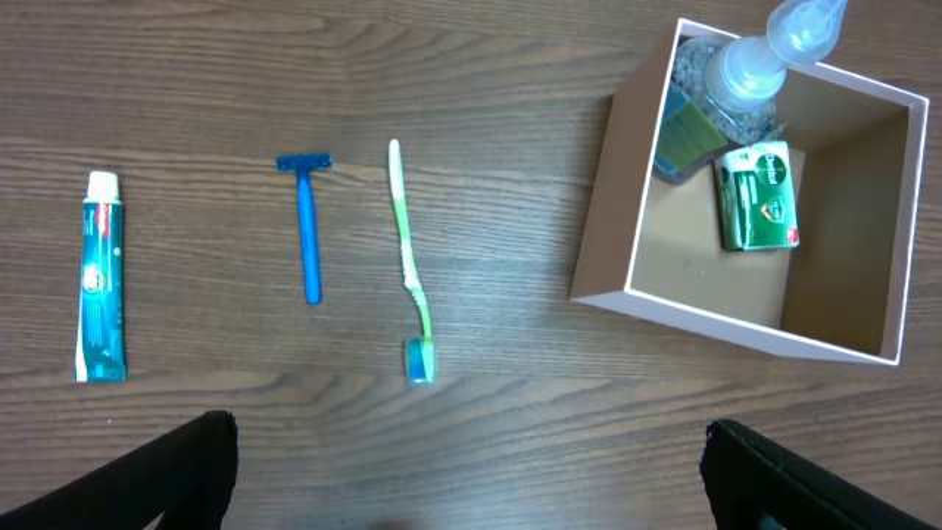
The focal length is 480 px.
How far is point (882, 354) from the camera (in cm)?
30.5
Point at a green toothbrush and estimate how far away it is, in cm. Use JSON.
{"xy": [420, 346], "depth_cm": 35.3}
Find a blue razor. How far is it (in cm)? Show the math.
Position in the image: (302, 164)
Opposite edges: (303, 155), (303, 278)
Size in the image = 278 − 155 = 123 px
Physical size ≈ 9.5 cm
Distance = focal length × physical size / size in the image = 480 × 9.5 / 123 = 37.1 cm
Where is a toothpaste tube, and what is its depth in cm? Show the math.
Position in the image: (99, 345)
Opposite edges: (100, 171), (100, 380)
Size in the image = 380 − 171 = 209 px
Physical size ≈ 14.6 cm
Distance = focal length × physical size / size in the image = 480 × 14.6 / 209 = 33.5 cm
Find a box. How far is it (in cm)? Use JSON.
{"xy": [805, 302], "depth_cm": 38.0}
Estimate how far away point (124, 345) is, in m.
0.338
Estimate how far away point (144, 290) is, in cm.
34.6
